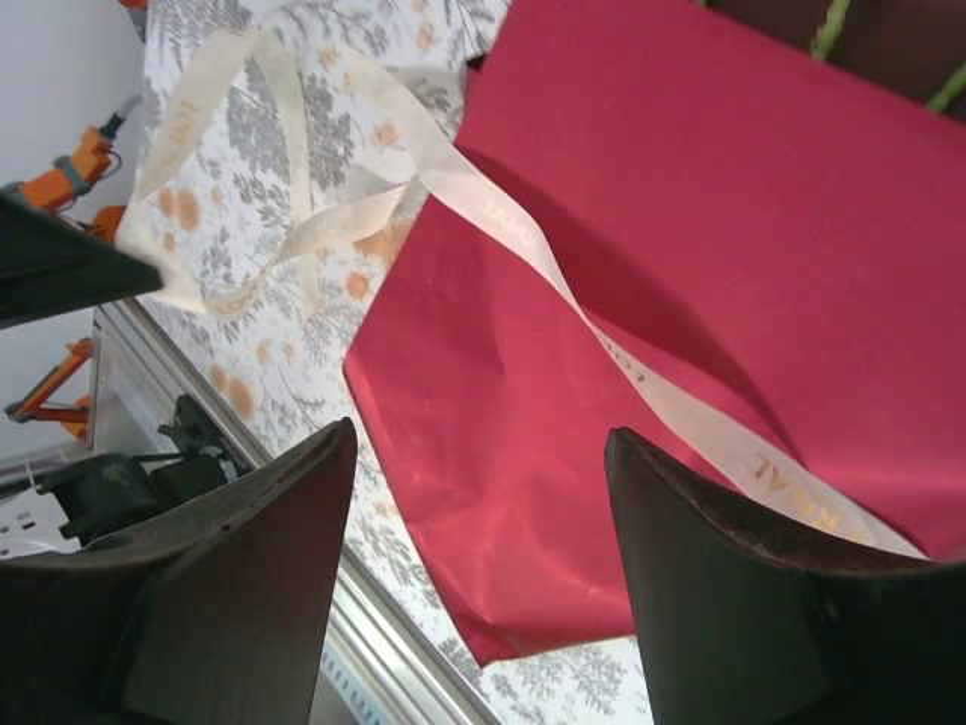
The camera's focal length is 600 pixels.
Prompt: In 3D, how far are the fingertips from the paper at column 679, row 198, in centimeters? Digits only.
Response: 14.3

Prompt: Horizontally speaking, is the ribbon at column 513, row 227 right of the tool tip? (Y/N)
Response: Y

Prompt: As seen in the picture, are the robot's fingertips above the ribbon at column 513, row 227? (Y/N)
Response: N

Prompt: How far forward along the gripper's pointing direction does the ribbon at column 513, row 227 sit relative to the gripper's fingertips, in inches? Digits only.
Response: 5.7

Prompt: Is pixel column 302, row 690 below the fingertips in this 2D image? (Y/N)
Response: Y

